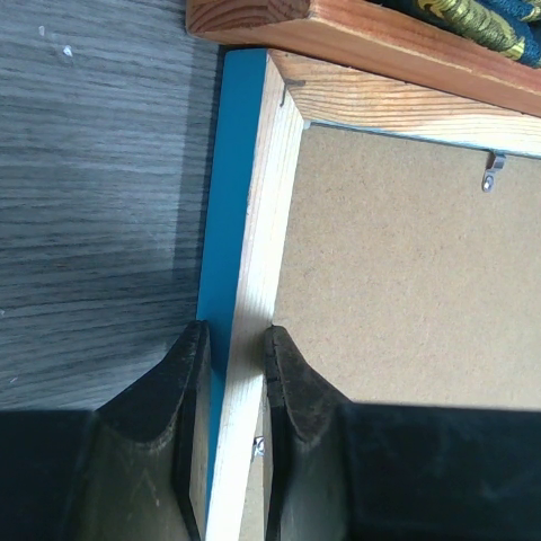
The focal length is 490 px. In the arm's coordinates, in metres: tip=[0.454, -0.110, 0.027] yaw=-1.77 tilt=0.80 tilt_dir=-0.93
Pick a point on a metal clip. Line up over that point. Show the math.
Metal clip: at (498, 158)
Going straight down, the gripper lands at: (232, 331)
Offset right in the image ~ 0.126 m
Offset up in the image ~ 0.048 m
Image right, in the arm's axes = (cos(yaw), sin(yaw)) = (cos(-1.77), sin(-1.77)) = (-0.198, -0.980)
Image up, in the arm's axes = (-sin(yaw), cos(yaw)) = (0.980, -0.198)
Move = offset right * image right + offset up * image up = 0.126 * (-0.198, -0.980) + 0.048 * (0.980, -0.198) = (0.022, -0.133) m
Goal = tip + move = (0.454, -0.110) + (0.022, -0.133) = (0.476, -0.243) m
Distance to move = sqrt(0.022**2 + (-0.133)**2) = 0.135 m
Lined up already (within 0.02 m)? 0.135 >= 0.02, so no
